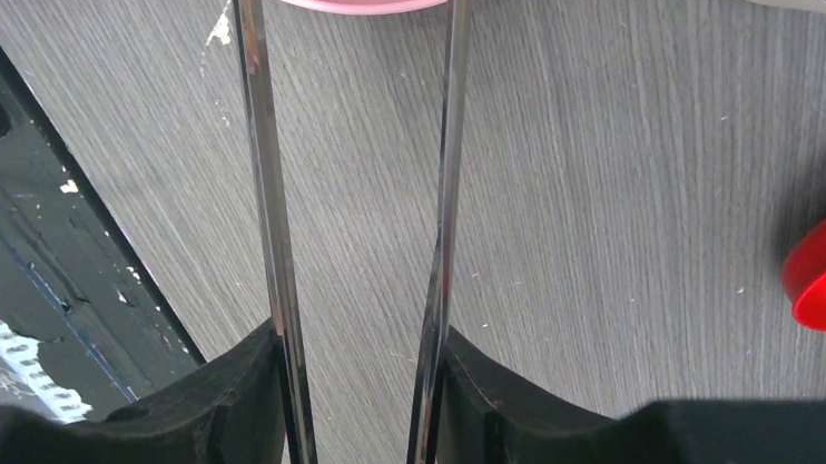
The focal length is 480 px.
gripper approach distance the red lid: 4.3 centimetres
